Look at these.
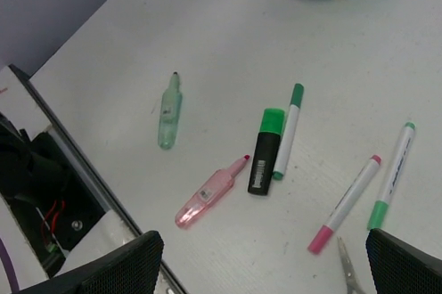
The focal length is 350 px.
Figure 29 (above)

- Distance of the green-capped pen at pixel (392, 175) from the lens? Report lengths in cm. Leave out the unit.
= 35.8
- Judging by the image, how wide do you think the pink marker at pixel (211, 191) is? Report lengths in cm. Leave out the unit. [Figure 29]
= 2.7
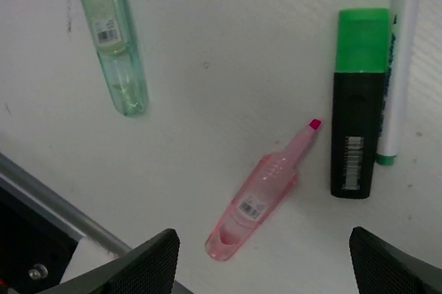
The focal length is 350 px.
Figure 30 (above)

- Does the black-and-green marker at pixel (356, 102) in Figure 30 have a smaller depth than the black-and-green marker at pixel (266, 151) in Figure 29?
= yep
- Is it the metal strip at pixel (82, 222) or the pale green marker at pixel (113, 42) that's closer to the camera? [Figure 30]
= pale green marker
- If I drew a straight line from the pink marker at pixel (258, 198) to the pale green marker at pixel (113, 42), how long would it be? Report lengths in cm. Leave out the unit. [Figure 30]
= 13.2
